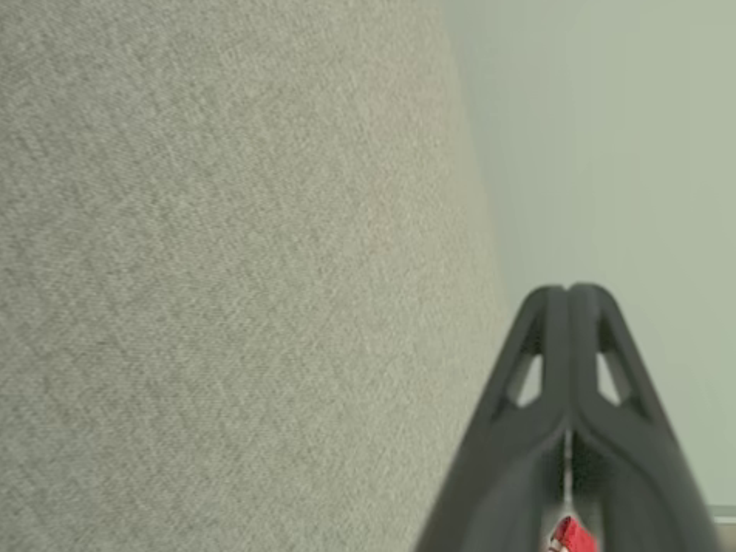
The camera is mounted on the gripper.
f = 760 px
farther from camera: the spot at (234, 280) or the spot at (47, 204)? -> the spot at (234, 280)
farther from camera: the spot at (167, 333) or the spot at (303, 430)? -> the spot at (303, 430)
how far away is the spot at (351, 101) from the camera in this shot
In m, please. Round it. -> around 0.33 m
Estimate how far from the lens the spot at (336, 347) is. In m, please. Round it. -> around 0.31 m
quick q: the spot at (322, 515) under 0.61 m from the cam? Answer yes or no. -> yes
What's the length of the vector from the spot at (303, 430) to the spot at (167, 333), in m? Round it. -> around 0.08 m
